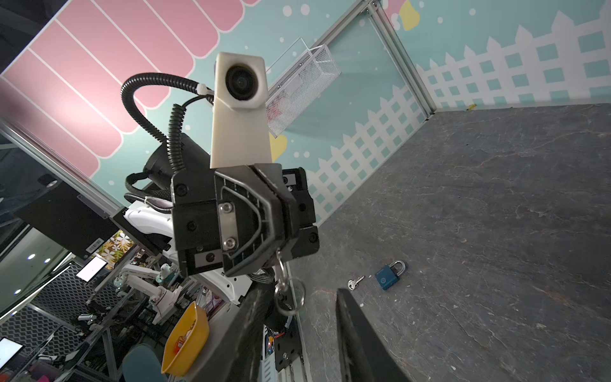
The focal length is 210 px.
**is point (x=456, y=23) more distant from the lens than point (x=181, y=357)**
no

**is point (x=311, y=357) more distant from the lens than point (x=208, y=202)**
yes

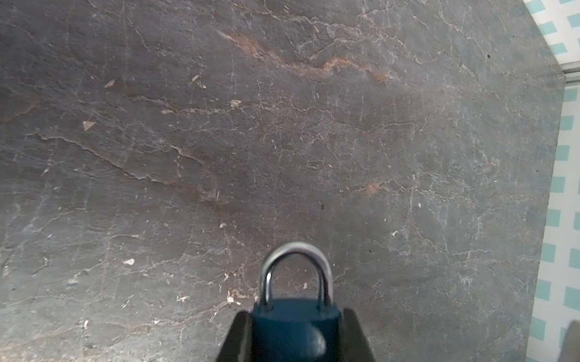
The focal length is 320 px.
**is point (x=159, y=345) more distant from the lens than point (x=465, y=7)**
no

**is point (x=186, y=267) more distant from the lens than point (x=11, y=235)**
yes

